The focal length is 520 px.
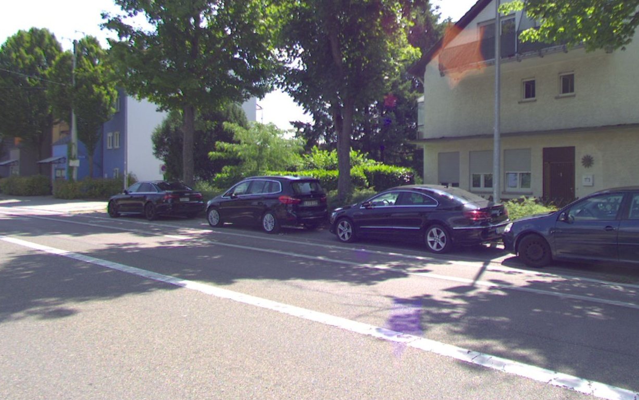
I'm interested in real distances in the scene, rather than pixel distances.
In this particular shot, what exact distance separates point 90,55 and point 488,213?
34.8 meters

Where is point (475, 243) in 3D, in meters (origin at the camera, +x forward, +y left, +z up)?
(10.44, -3.20, -0.87)

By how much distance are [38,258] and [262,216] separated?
6313mm

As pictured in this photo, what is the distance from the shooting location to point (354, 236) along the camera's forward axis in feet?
41.5

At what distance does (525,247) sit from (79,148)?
3950 cm

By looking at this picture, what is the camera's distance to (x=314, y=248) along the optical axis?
39.0 ft

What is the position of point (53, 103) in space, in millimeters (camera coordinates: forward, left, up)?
(37487, 18229, 6531)

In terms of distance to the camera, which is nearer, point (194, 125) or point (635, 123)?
point (635, 123)

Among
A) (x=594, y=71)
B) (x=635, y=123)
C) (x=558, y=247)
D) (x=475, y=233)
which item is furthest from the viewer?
(x=594, y=71)

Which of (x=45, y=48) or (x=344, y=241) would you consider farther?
(x=45, y=48)

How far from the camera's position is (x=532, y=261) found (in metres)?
9.24

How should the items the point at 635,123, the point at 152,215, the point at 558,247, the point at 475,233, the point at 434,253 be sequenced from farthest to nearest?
the point at 152,215 → the point at 635,123 → the point at 434,253 → the point at 475,233 → the point at 558,247

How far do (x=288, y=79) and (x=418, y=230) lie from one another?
23.3 ft

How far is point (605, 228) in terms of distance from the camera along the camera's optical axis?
8221 mm

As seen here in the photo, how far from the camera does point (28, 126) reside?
4343 centimetres

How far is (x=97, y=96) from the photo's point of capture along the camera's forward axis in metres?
36.3

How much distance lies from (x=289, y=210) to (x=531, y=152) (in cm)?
1063

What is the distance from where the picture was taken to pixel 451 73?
2112 cm

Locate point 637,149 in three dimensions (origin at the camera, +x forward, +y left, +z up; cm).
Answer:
(1634, -1065, 161)

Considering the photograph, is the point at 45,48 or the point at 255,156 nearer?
the point at 255,156

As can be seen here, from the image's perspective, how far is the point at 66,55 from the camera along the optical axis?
37459 millimetres

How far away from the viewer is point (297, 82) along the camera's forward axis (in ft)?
51.9

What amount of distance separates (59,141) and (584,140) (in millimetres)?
45630
